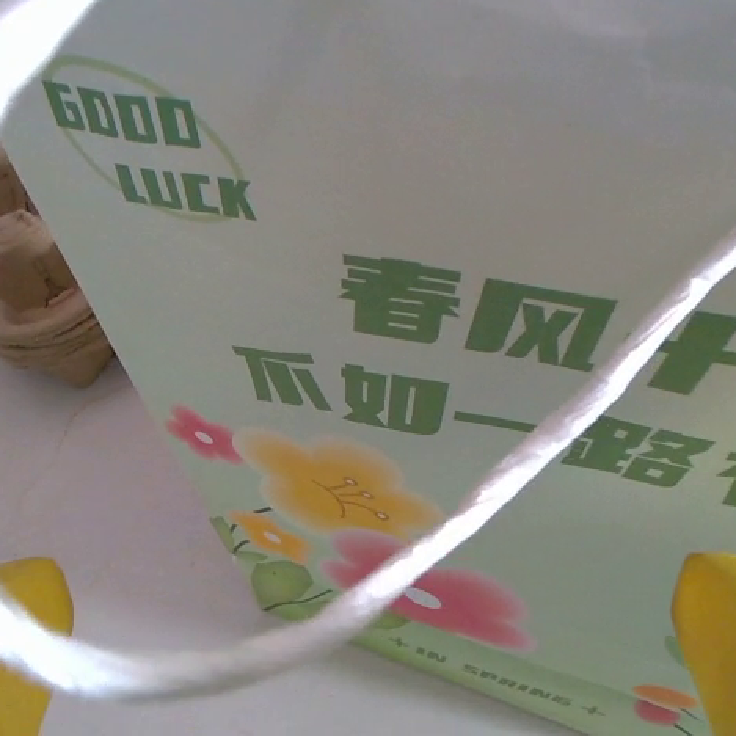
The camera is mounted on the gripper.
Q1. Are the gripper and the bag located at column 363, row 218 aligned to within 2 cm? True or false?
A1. false

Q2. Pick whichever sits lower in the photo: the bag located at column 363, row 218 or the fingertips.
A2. In the photo, the fingertips appear lower than the bag located at column 363, row 218.

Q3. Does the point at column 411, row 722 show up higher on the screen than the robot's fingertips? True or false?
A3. False.

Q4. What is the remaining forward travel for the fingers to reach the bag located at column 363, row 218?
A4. Close to 0.020 m.

